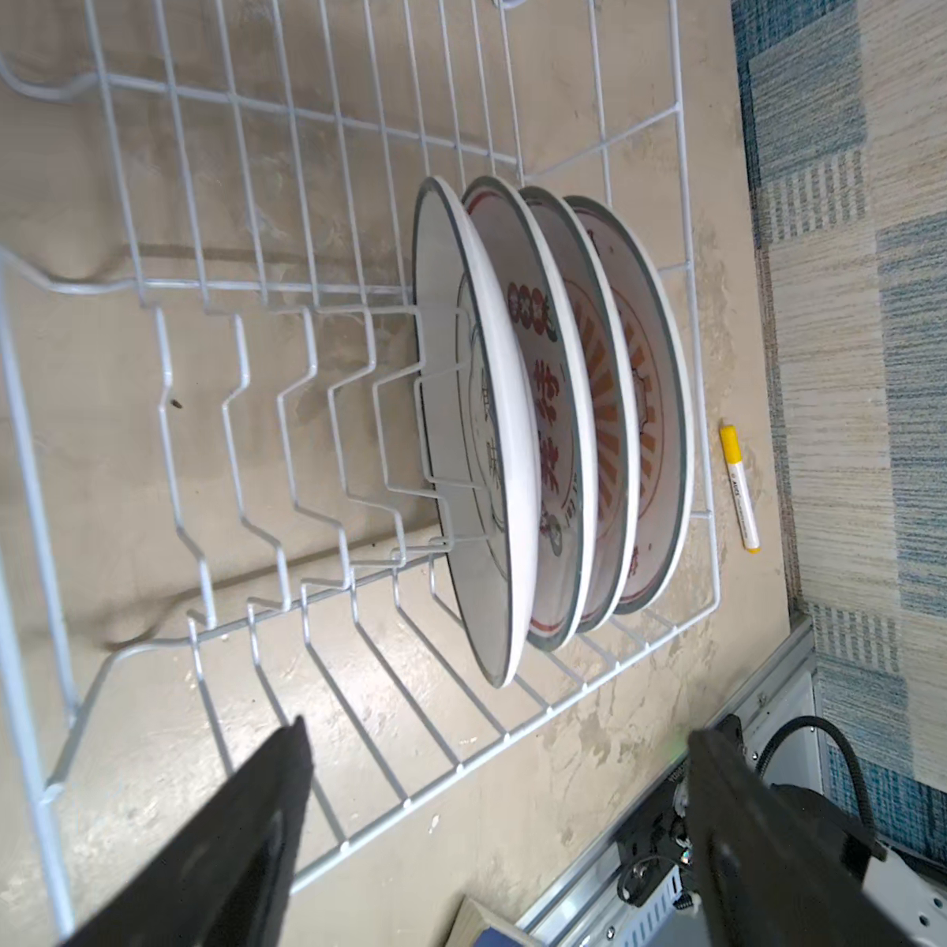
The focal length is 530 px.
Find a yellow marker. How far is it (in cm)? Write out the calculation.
Position in the image: (728, 432)
Edge pixels: (726, 424), (753, 553)
Size in the image = sqrt((753 - 726)^2 + (553 - 424)^2) = 132 px
Actual size ≈ 14.0 cm
Distance from the camera = focal length * actual size / size in the image = 530 * 14.0 / 132 = 56.2 cm
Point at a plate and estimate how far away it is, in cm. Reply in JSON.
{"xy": [660, 376], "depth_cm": 19.6}
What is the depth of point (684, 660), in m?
0.519
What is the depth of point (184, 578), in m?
0.255
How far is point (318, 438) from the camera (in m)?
0.295
